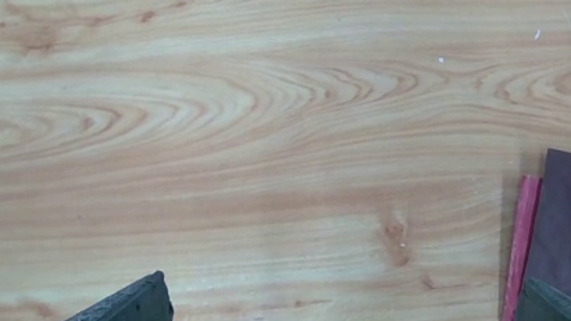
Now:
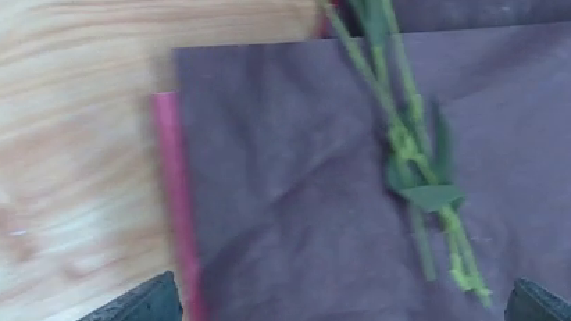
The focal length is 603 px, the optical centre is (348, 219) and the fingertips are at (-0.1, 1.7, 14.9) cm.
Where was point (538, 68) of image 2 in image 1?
out of view
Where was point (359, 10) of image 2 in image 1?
out of view
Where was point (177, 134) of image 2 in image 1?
[532, 207]
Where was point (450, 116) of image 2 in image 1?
out of view
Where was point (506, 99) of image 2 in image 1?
out of view
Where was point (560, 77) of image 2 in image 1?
out of view
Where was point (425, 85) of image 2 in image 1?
out of view
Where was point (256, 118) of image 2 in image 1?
out of view
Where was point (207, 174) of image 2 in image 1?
[544, 243]
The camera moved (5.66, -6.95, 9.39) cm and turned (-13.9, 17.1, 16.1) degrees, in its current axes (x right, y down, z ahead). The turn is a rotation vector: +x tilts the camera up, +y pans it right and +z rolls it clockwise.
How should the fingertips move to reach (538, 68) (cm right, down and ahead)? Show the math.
In image 1: out of view, so can't triangulate
Depth by eye ~ 28.7 cm
Right of the camera = (x - centre x) * depth / focal length = (538 - 348) * 28.7 / 603 = 9.0 cm
Down from the camera = (y - centre y) * depth / focal length = (68 - 219) * 28.7 / 603 = -7.2 cm
From the fingertips = (right, down, depth) - fingertips = (9.0, -7.2, 28.7) - (-0.1, 1.7, 14.9) = (9.1, -8.9, 13.8) cm
Between the fingers? no
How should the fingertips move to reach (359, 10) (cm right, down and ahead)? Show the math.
In image 1: out of view, so can't triangulate
Depth by eye ~ 26.9 cm
Right of the camera = (x - centre x) * depth / focal length = (359 - 348) * 26.9 / 603 = 0.5 cm
Down from the camera = (y - centre y) * depth / focal length = (10 - 219) * 26.9 / 603 = -9.3 cm
From the fingertips = (right, down, depth) - fingertips = (0.5, -9.3, 26.9) - (-0.1, 1.7, 14.9) = (0.6, -11.0, 12.0) cm
Between the fingers? no
